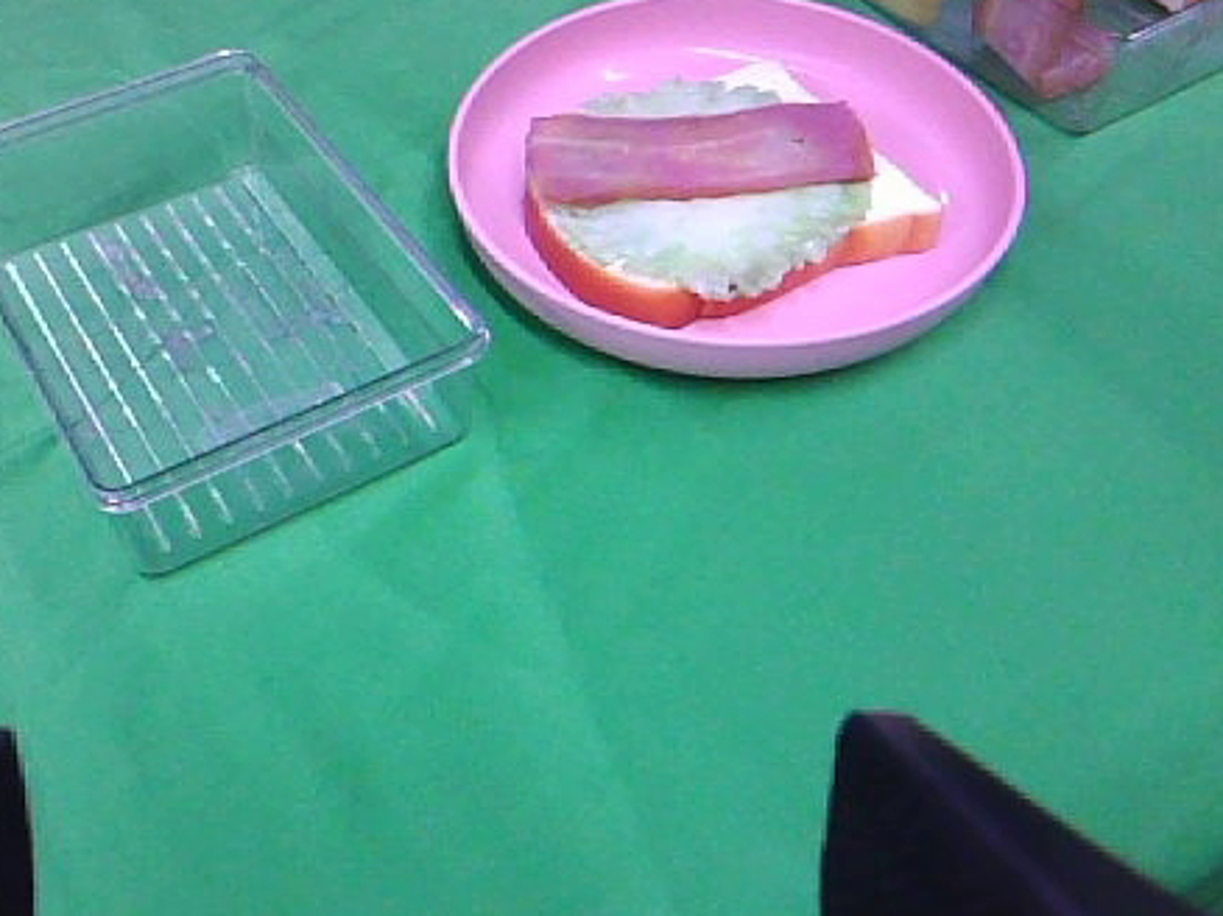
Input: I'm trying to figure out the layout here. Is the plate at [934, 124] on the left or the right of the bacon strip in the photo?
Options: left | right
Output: right
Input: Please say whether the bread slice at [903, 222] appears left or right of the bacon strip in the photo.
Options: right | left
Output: right
